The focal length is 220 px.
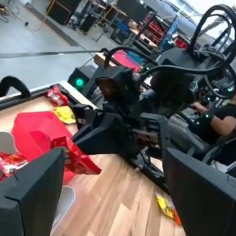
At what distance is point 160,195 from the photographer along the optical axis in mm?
740

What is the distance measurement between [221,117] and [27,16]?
161.78 inches

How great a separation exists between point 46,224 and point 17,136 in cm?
45.9

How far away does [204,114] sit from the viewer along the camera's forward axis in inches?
77.53

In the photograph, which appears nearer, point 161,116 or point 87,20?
point 161,116

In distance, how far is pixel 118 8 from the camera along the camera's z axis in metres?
4.978

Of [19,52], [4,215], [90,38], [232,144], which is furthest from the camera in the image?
[90,38]

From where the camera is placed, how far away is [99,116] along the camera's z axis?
1.058ft

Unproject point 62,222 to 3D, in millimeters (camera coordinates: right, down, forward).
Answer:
(-115, 215, 433)

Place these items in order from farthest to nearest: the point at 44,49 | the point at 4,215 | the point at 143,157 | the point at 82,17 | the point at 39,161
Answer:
the point at 82,17
the point at 44,49
the point at 143,157
the point at 39,161
the point at 4,215

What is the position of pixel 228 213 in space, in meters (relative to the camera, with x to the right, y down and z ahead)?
(0.032, 0.028, 0.066)

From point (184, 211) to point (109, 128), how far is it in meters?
0.211

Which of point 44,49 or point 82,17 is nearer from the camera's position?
point 44,49

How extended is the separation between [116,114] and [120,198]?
15.23 inches

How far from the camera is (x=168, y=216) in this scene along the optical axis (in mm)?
682

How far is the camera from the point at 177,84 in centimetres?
33.5

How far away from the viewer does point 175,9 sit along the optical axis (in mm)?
4746

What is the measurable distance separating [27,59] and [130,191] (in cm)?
275.8

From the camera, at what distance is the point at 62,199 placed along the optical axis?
410 millimetres

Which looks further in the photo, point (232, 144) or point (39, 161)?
point (232, 144)

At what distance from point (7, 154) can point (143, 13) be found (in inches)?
197.92

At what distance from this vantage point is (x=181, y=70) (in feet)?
1.043

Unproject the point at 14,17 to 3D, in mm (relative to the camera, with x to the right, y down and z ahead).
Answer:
(-1846, -1798, 3738)
